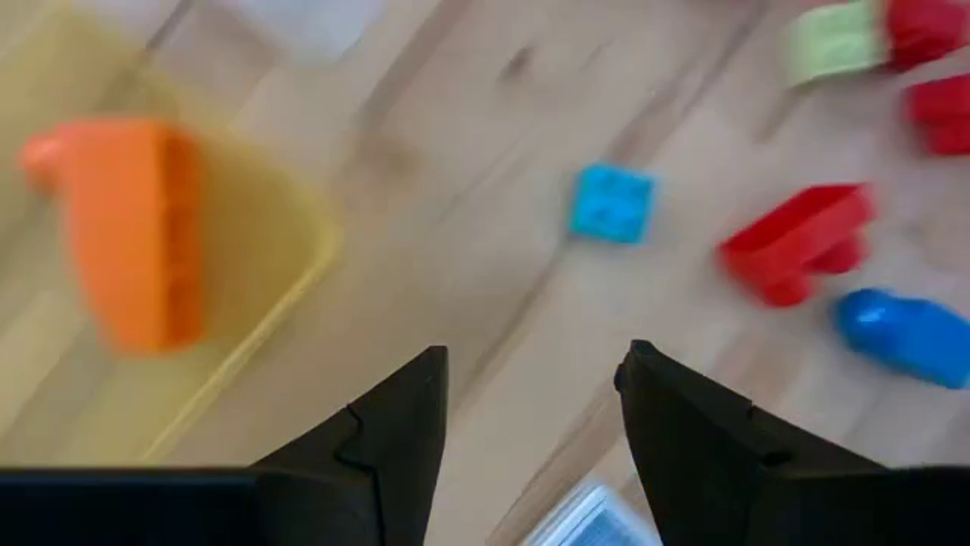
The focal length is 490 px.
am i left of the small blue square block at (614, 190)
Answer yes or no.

yes

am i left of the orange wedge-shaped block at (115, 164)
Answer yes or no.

no

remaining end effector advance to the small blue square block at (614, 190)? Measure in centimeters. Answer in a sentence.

To be level with the small blue square block at (614, 190), the gripper must still advance 13.1 cm.

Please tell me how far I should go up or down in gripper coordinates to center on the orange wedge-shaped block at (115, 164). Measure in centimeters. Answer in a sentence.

The gripper's vertical error to the orange wedge-shaped block at (115, 164), expressed in its own frame, is 3.2 cm up.

